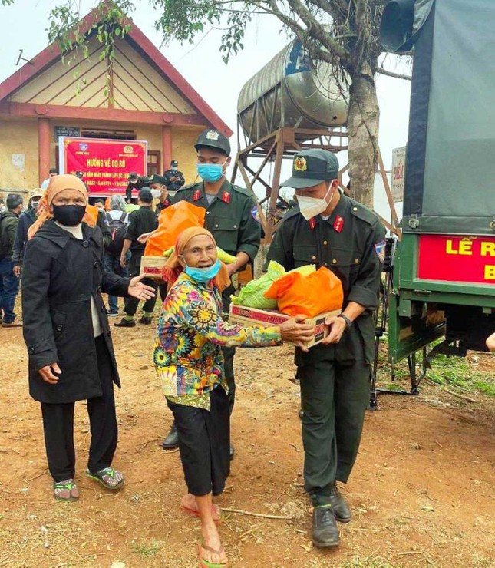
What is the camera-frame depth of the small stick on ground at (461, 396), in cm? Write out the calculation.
Edge pixels: (442, 389), (475, 402)
Actual span across the line of sight ≈ 35.8 cm
Apparent span = sqrt((475 - 442)^2 + (402 - 389)^2) = 35 px
Focal length ≈ 530 px
Distance from the camera = focal length * actual span / apparent span = 530 * 35.8 / 35 = 542.1 cm
